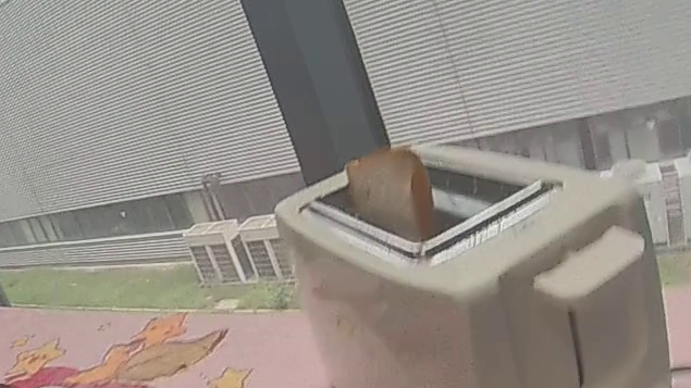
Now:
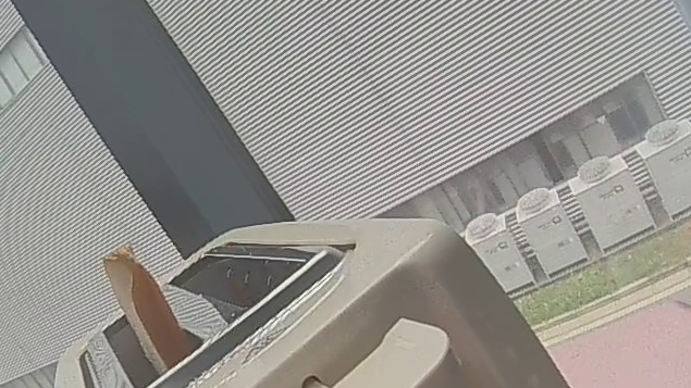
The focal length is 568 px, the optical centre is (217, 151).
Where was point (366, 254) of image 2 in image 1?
[584, 191]
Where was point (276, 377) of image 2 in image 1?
[552, 245]
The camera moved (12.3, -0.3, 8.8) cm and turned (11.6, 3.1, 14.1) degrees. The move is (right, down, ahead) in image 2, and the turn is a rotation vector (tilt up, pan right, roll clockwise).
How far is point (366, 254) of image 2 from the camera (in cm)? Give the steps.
Same point in image 1: (584, 191)
Lens distortion: too large to triangulate
Depth by eye ≈ 15.4 cm
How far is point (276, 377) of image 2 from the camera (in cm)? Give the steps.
Same point in image 1: (552, 245)
Lens distortion: too large to triangulate
Depth by eye ≈ 12.1 cm
